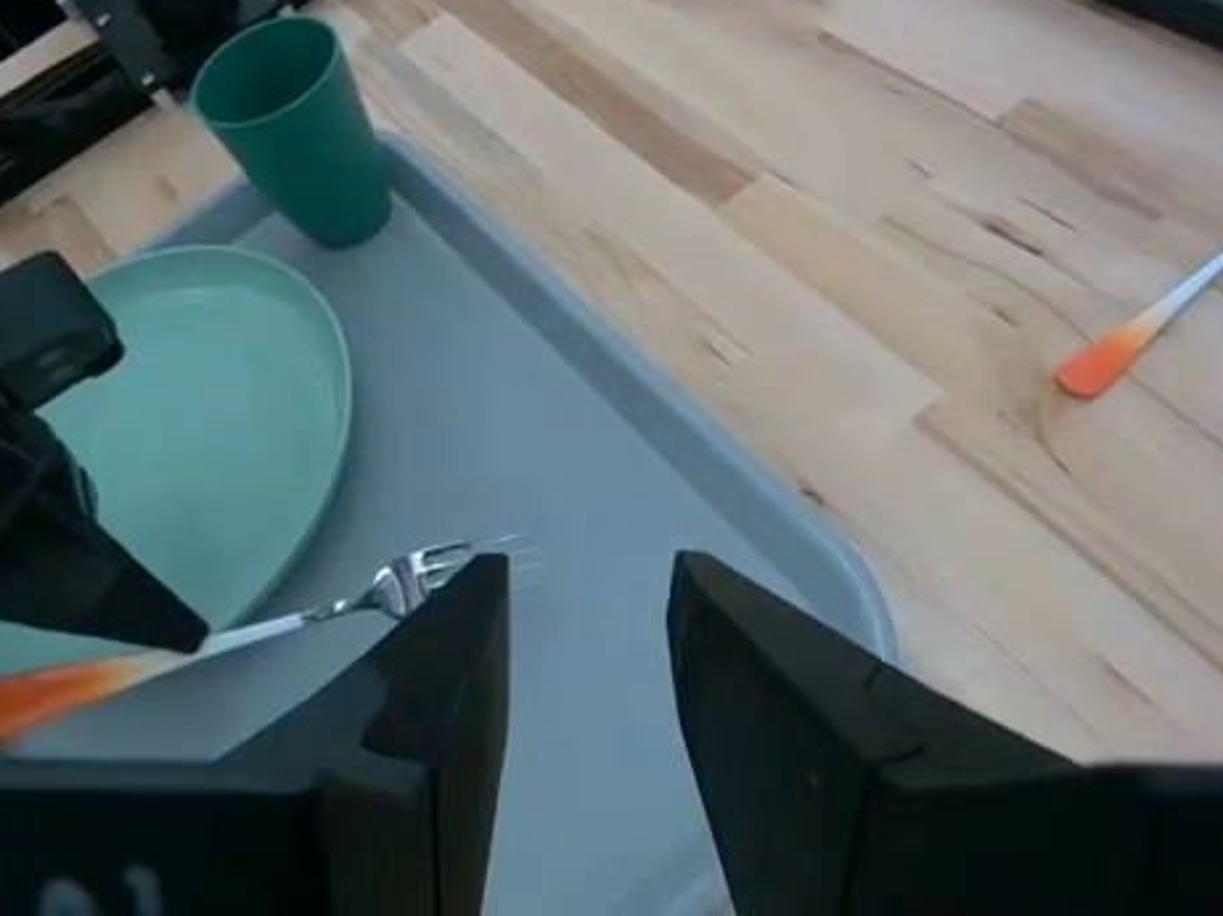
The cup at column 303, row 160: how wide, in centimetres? 6.9 centimetres wide.
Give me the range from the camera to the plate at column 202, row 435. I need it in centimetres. 44.7 centimetres.
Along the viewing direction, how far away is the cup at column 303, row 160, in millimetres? 427 millimetres.
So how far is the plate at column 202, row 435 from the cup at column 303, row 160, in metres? 0.150 metres
